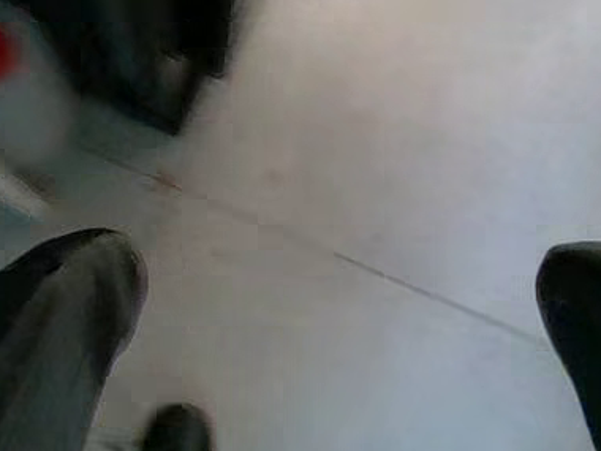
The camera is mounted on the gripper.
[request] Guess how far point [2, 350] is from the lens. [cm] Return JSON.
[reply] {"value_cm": 6.4}
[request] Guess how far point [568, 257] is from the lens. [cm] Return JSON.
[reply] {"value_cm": 9.8}
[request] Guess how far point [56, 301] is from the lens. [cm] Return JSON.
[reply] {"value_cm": 7.3}
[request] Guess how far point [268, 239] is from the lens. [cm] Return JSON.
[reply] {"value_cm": 68.1}
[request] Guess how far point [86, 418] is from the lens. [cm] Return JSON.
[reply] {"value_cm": 9.0}
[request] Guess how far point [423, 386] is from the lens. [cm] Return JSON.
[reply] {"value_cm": 67.3}
